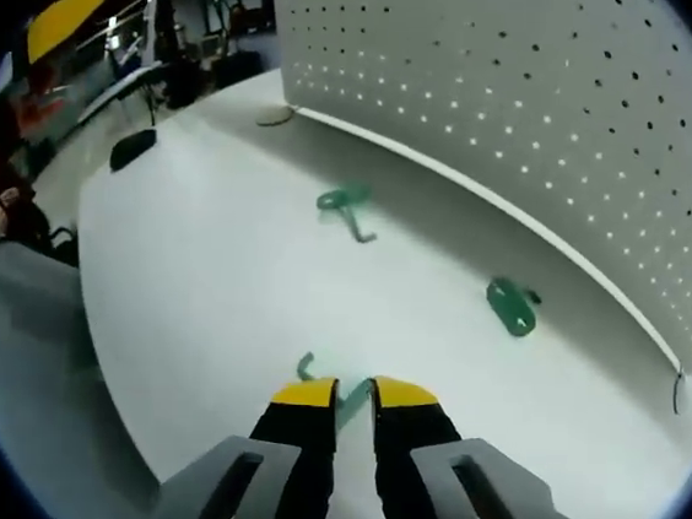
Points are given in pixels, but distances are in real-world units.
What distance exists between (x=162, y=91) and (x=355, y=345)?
4.28 metres

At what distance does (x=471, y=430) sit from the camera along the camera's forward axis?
116mm

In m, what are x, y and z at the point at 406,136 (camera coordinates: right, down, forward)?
(0.062, -0.126, 0.241)

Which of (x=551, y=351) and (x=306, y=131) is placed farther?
(x=306, y=131)

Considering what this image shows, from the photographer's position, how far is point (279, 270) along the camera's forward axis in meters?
0.18

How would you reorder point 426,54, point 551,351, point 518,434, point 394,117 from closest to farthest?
point 518,434
point 551,351
point 426,54
point 394,117

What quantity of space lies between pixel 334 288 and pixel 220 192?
0.513ft

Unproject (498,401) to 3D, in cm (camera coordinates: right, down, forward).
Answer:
(9.4, 8.9, 12.4)

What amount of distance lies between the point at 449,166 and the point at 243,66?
252.5 cm

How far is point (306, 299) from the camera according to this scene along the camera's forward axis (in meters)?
0.17

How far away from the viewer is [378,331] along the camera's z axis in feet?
0.51

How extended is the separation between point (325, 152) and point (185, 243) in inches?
6.57

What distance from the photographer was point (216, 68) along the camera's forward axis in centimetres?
178.9

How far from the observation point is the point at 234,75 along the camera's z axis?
1.82 m

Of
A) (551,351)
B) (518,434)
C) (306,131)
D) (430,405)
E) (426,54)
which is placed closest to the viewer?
(430,405)

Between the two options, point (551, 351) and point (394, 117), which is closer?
point (551, 351)

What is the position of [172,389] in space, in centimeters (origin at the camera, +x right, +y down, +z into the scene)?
(-11.6, 8.6, 12.8)

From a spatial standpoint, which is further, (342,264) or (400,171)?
(400,171)

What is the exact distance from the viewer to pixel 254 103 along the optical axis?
0.36 metres

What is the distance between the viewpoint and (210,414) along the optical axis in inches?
4.82

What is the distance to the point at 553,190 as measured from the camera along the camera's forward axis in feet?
0.53

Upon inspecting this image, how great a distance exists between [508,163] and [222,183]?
27.2cm

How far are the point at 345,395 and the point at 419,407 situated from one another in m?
0.07
